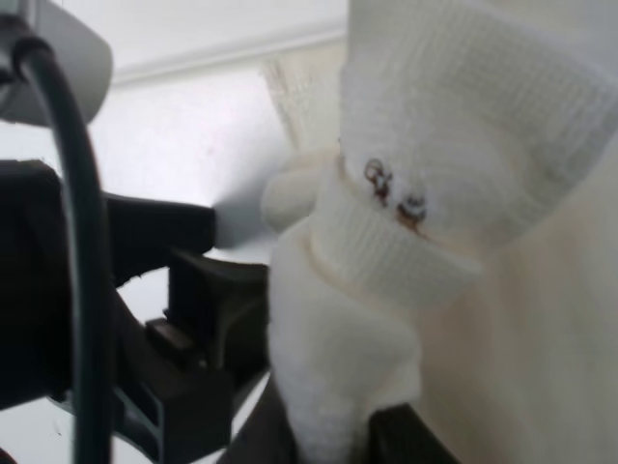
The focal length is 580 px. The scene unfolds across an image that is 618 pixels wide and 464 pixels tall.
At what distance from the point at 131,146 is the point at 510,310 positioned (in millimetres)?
203

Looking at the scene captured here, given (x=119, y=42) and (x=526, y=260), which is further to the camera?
(x=119, y=42)

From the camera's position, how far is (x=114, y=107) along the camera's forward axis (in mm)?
300

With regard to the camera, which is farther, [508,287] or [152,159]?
[152,159]

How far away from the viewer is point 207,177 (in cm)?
25.8

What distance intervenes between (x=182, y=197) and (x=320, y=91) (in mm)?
104

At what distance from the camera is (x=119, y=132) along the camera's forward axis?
30.1cm

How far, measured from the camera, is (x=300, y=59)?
0.20 m

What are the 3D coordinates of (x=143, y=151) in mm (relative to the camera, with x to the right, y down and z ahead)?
(-81, -42, 288)

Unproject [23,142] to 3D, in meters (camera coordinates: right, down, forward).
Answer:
(-0.180, -0.059, 0.373)

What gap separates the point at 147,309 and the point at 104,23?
147 millimetres

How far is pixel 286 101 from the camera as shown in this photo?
213 millimetres

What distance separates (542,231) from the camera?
162mm

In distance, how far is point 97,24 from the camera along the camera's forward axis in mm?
290

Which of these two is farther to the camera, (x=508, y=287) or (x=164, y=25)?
(x=164, y=25)

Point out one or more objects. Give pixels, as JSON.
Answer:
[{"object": "bunched cream-white towel", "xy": [424, 193]}]

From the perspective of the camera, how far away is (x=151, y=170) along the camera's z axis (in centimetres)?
28.8

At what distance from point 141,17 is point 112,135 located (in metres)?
0.07
